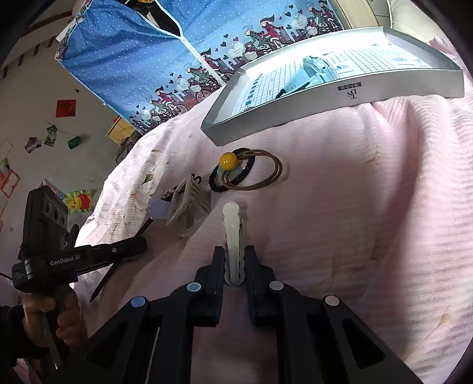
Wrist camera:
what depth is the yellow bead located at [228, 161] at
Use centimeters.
17.5 cm
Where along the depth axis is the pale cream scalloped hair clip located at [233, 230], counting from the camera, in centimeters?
12.9 cm
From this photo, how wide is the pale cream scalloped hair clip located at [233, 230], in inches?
0.5 in
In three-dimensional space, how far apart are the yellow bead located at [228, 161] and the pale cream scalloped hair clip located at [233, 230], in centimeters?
7.7 cm
